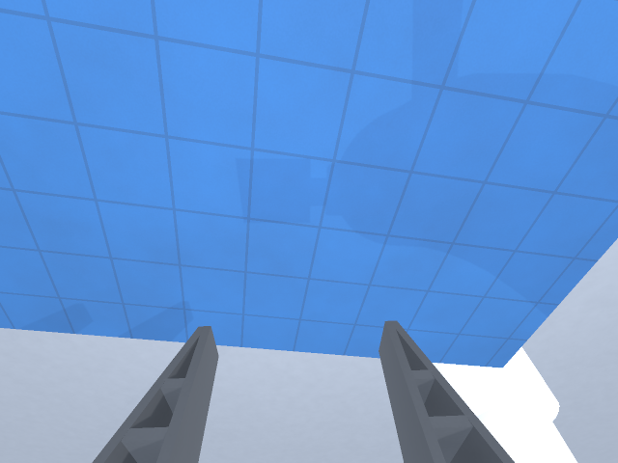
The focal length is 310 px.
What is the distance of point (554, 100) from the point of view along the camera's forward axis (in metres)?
0.144

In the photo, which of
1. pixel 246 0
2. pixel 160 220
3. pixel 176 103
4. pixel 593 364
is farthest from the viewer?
pixel 593 364

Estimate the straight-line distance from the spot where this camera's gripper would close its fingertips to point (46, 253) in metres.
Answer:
0.179

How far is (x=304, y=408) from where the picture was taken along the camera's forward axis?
5.544 feet

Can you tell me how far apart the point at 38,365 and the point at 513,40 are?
1.976 meters

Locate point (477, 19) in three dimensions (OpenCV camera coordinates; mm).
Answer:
(68, -85, 125)

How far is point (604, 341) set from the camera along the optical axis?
1.393 metres

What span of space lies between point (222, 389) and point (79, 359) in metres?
0.657

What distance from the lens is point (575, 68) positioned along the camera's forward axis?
5.36 inches

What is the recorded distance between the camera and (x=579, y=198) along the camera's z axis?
0.173 meters

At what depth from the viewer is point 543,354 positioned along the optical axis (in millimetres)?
1440

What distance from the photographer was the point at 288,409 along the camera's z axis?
1693 mm

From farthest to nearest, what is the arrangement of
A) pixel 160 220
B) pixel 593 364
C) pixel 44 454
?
pixel 44 454 > pixel 593 364 > pixel 160 220

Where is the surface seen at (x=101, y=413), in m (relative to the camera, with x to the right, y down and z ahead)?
(-1.120, 0.984, 1.685)

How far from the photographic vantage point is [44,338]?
1.316 m

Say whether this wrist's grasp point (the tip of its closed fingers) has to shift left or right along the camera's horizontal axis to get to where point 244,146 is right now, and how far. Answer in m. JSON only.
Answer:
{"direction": "left", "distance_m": 0.028}

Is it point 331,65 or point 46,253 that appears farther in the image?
point 46,253

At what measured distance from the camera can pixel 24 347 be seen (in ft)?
4.431

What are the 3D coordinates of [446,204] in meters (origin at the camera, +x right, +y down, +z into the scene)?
(0.077, -0.015, 0.174)

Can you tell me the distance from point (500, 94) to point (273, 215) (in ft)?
0.409

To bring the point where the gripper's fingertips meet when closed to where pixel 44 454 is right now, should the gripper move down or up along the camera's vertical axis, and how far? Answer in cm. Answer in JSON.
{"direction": "down", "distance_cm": 137.9}

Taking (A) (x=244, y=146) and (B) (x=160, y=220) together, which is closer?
(A) (x=244, y=146)

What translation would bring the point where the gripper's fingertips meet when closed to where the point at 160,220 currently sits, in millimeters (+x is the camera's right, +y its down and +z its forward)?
(-81, -42, 73)

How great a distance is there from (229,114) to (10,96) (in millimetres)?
97

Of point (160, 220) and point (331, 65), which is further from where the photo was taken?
point (160, 220)

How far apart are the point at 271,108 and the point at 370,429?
7.004 ft

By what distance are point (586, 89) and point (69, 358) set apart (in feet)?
6.078
